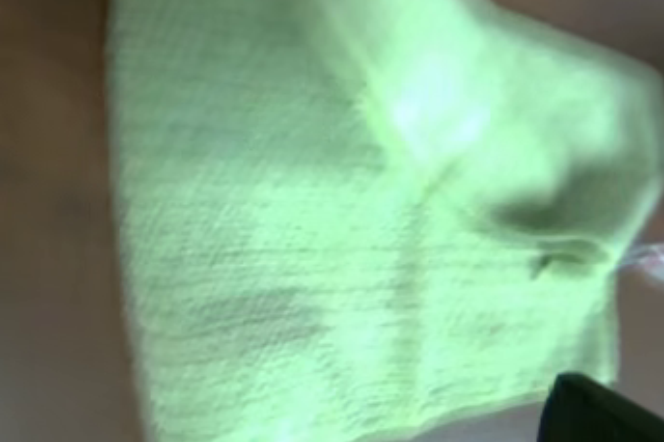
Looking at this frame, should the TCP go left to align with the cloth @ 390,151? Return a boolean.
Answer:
false
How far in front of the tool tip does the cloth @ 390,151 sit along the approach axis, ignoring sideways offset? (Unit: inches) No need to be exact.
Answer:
about 6 inches
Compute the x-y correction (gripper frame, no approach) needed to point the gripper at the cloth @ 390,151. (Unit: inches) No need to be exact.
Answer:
right: 2 inches and down: 1 inch
